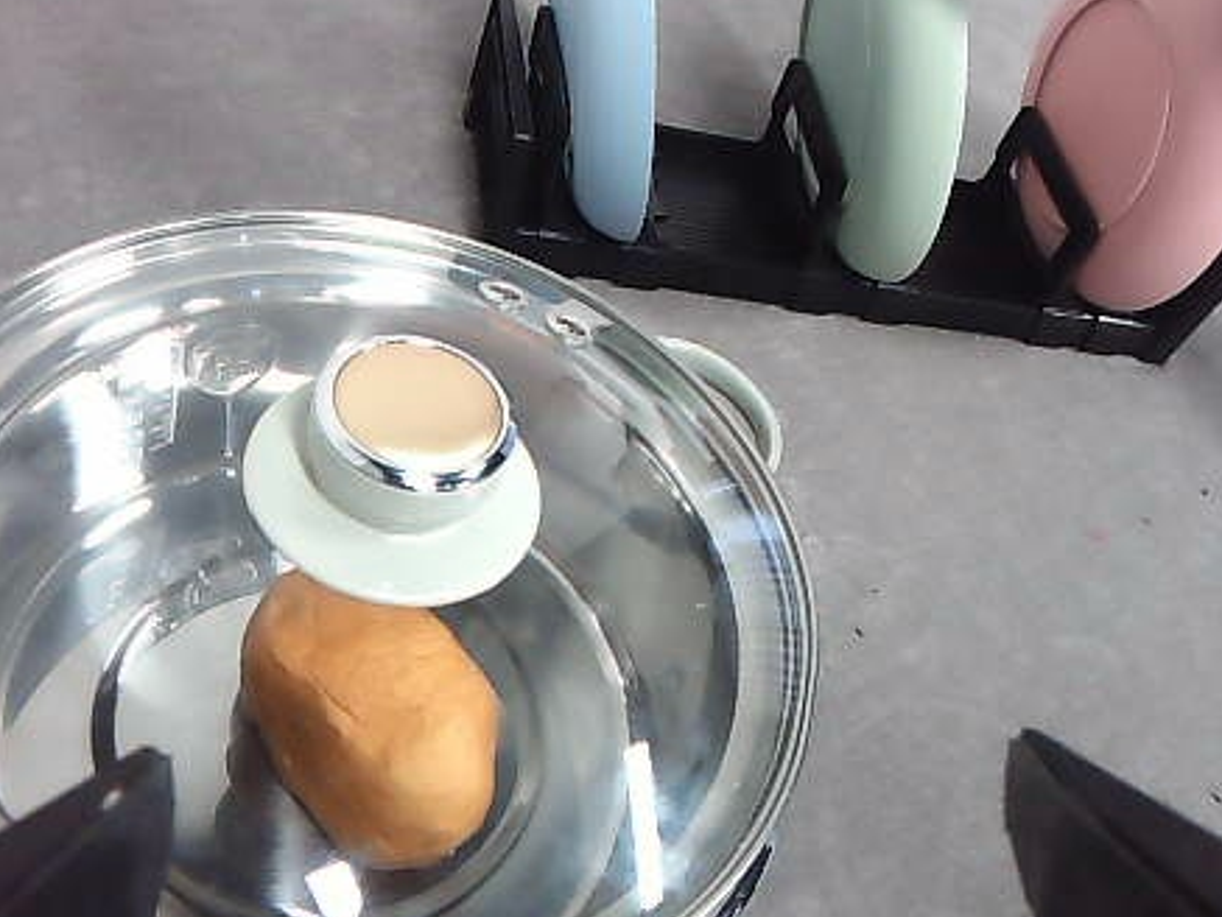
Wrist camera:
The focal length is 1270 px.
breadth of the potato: 8.9 cm
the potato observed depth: 34.4 cm
